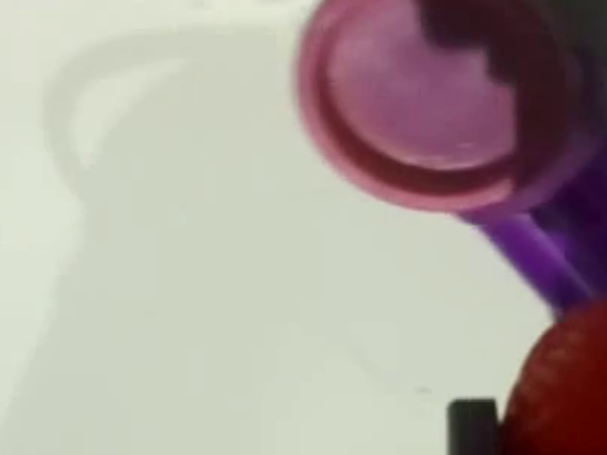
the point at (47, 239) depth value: 316 mm
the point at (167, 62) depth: 272 mm
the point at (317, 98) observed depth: 207 mm
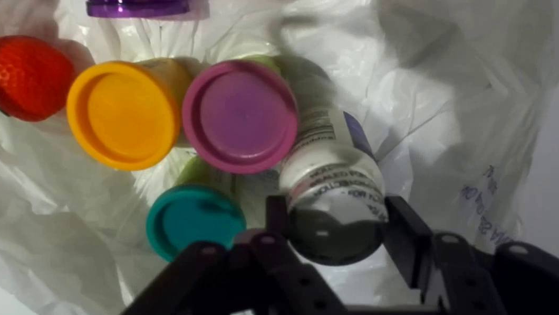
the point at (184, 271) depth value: 106 mm
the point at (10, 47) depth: 184 mm
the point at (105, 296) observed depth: 200 mm
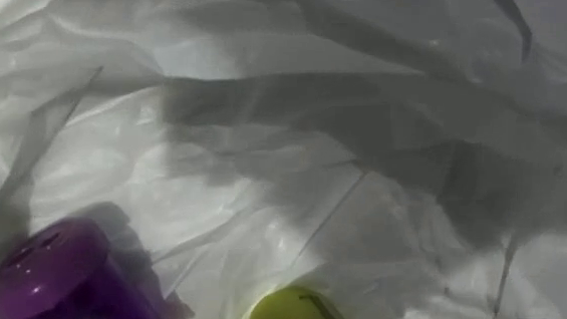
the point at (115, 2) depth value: 188 mm
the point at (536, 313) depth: 282 mm
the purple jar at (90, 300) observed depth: 232 mm
